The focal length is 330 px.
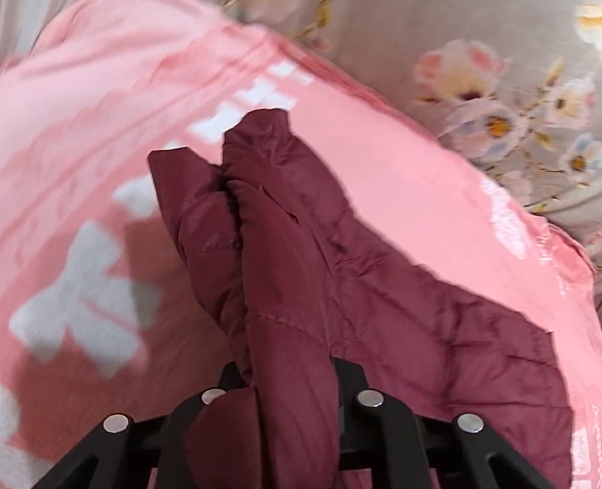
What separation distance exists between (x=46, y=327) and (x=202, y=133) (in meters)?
0.28

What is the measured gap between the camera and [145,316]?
0.668 ft

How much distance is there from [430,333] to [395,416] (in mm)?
237

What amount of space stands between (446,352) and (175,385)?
23.1 centimetres

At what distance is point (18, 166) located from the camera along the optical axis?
22.0cm

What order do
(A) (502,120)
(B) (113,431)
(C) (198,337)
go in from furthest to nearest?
(A) (502,120) → (C) (198,337) → (B) (113,431)

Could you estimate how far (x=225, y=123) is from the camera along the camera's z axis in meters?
0.41

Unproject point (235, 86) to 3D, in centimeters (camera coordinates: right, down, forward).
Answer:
(-10.6, -26.3, 49.0)

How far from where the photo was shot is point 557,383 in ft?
0.96

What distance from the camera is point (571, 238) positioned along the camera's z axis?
766 millimetres

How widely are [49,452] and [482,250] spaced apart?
622 millimetres

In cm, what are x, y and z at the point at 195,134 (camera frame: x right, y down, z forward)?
(-12.6, -13.3, 36.2)

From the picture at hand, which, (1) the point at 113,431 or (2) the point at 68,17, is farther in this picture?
(2) the point at 68,17

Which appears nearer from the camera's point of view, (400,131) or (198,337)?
(198,337)

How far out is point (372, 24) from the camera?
54.1 centimetres

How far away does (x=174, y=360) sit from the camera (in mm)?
194

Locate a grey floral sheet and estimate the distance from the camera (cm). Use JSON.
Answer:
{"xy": [506, 11], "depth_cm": 42.0}

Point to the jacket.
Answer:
(293, 277)

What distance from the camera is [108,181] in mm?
260
